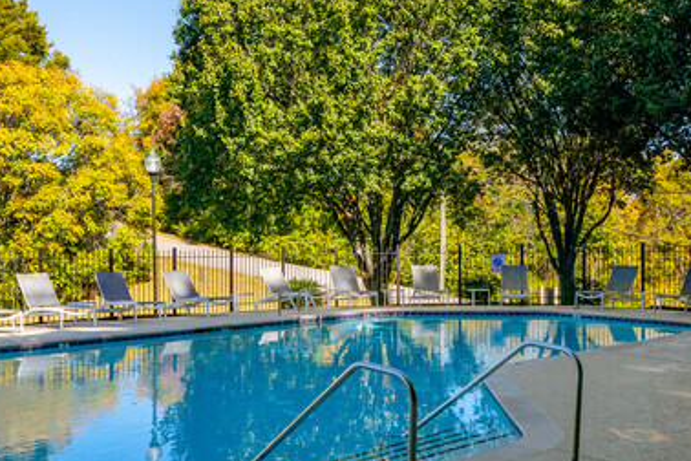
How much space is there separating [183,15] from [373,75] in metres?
8.93

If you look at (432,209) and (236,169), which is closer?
(236,169)

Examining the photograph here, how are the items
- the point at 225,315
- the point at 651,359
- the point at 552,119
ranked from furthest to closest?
the point at 552,119, the point at 225,315, the point at 651,359

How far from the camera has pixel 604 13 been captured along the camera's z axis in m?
16.4

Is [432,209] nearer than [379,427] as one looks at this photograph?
No

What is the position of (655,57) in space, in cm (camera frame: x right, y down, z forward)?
(613, -342, 1422)

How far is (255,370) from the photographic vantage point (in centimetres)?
968

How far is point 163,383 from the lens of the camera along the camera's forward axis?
8826mm

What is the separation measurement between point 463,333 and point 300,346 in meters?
3.50

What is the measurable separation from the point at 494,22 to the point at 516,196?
1181 cm

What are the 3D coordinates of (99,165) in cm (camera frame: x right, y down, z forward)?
(-822, -217, 2378)

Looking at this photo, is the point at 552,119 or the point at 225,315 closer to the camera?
the point at 225,315

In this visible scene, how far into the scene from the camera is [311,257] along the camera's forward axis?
32.8 m

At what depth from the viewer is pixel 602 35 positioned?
16164mm

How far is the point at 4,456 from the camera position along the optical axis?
576 centimetres

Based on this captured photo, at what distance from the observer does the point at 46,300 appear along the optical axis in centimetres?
1291

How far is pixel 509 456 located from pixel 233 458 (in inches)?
90.1

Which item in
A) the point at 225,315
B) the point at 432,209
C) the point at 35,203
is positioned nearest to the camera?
the point at 225,315

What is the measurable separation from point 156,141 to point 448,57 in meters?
16.6

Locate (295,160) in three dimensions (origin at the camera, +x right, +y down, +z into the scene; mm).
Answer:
(-1329, -1858, 18825)

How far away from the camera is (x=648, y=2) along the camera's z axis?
14692mm

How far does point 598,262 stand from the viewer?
28.4 metres

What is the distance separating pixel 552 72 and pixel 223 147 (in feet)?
30.3
